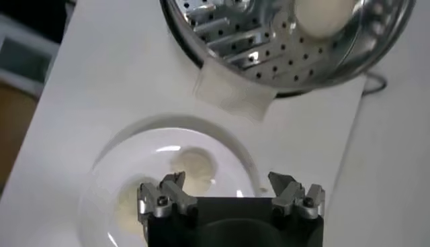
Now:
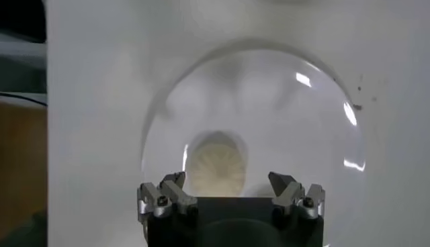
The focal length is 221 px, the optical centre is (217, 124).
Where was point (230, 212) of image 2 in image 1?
on the gripper
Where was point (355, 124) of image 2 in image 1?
hidden
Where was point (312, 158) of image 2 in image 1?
hidden
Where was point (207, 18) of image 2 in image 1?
[170, 95]
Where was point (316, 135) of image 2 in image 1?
hidden
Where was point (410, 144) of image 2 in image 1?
hidden
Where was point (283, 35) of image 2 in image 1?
[224, 120]
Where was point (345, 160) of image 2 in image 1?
hidden
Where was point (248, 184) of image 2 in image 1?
hidden
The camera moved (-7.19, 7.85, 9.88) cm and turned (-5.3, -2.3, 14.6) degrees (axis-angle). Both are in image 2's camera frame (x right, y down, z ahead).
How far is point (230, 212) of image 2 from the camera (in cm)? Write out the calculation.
Match in image 1: it moves with the camera, so can't triangulate
Depth by eye ≈ 14.6 cm
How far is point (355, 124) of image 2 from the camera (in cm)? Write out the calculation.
Match in image 1: hidden, so can't triangulate
Depth by eye ≈ 32.6 cm
